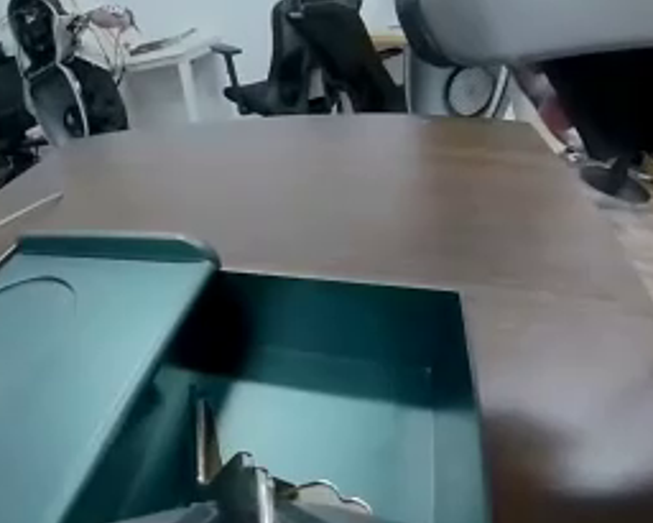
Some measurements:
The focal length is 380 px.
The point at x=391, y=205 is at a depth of 14.2 in.
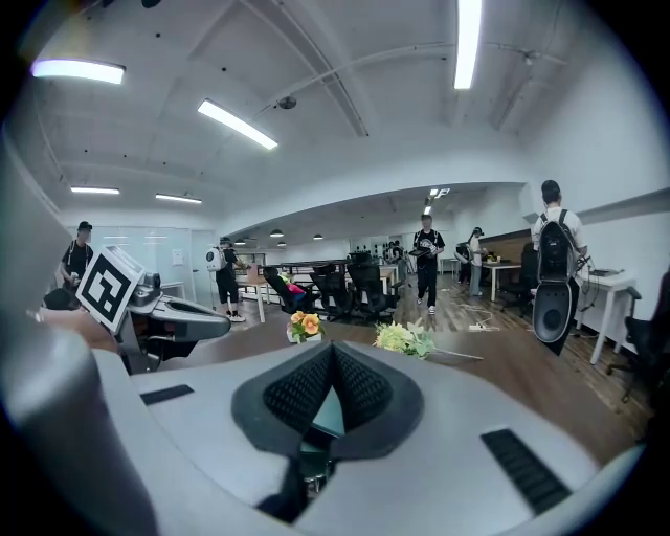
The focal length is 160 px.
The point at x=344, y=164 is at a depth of 107.1 in.
